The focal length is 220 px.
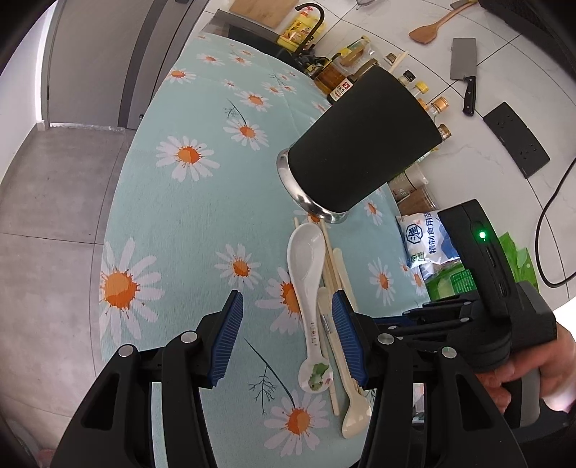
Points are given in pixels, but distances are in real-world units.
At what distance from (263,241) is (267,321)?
0.068 metres

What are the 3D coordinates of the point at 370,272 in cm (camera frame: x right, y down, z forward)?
(10.4, 4.1, 26.9)

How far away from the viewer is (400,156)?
0.184 metres

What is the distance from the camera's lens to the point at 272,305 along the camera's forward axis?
167mm

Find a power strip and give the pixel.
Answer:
(517,140)

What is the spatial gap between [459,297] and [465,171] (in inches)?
15.48

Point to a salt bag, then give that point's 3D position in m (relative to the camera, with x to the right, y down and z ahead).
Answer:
(428, 241), at (0.264, 0.001, 0.365)

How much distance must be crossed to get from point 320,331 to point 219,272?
0.100 m

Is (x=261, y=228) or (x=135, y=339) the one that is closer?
(x=135, y=339)

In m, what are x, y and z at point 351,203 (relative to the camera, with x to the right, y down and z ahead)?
(0.073, -0.044, 0.252)

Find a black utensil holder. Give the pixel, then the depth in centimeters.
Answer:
(364,143), 18.4 centimeters

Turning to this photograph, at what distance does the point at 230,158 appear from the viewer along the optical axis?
213 mm

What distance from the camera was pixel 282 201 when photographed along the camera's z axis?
23.0cm

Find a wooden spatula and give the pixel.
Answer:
[432,28]

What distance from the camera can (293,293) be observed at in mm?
185

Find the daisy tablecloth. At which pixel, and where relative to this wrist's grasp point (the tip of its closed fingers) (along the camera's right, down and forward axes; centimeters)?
[202,201], offset (-7.1, -6.7, 4.0)

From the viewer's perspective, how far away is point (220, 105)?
0.246 meters

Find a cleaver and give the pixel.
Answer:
(464, 72)

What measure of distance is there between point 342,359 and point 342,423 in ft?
0.213

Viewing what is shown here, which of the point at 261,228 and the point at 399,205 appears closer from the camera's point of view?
the point at 261,228

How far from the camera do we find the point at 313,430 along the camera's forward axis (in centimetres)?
13.0

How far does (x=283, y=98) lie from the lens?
1.235 feet

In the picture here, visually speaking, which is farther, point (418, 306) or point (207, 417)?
point (418, 306)
